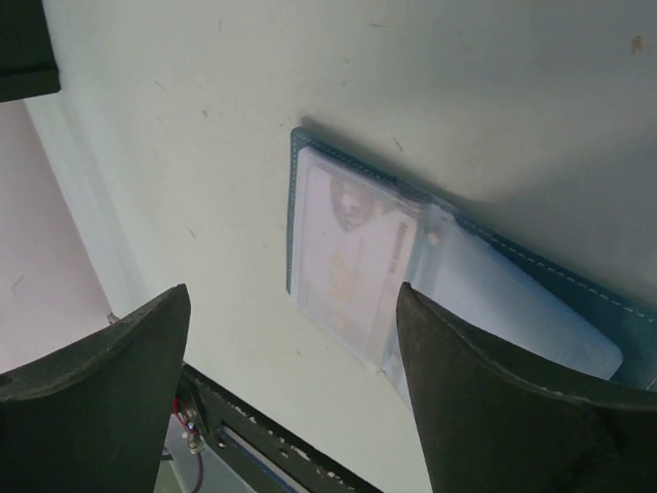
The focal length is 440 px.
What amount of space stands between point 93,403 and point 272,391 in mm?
288

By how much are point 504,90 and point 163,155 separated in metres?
0.272

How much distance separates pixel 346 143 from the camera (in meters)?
0.186

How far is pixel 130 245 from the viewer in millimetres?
503

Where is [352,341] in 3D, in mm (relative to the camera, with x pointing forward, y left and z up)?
(219, -11, -47)

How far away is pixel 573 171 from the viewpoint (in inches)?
4.98

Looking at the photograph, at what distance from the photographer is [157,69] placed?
0.288 meters

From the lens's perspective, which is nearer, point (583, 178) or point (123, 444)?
point (123, 444)

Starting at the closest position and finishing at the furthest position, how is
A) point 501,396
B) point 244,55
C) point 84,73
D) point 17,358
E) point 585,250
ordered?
point 501,396 → point 585,250 → point 244,55 → point 84,73 → point 17,358

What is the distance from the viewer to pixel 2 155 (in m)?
0.690

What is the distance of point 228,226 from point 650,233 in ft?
0.764

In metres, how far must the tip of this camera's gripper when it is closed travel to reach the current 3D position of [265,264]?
0.133

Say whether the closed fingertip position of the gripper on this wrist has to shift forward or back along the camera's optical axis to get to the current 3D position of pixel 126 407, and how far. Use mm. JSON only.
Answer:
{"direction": "back", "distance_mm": 59}

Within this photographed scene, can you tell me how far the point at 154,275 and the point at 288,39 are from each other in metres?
0.359

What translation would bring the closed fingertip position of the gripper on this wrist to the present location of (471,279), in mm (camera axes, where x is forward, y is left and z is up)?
(10, -63, 5)

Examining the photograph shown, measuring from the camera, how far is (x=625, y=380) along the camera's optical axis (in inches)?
5.41

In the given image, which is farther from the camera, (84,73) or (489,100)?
(84,73)

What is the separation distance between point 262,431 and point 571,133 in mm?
362

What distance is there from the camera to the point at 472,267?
158 millimetres

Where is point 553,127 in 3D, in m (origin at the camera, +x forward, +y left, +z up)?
(0.126, -0.062, 0.033)

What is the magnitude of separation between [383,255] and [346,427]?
0.149m

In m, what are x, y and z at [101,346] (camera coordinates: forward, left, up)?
(0.088, 0.047, -0.021)

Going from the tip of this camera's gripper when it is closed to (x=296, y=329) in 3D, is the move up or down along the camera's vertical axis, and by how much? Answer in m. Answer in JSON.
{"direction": "down", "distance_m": 0.036}

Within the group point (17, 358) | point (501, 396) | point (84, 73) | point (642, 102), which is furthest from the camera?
point (17, 358)

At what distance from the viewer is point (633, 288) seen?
0.416ft

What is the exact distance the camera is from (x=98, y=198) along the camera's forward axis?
0.538 meters
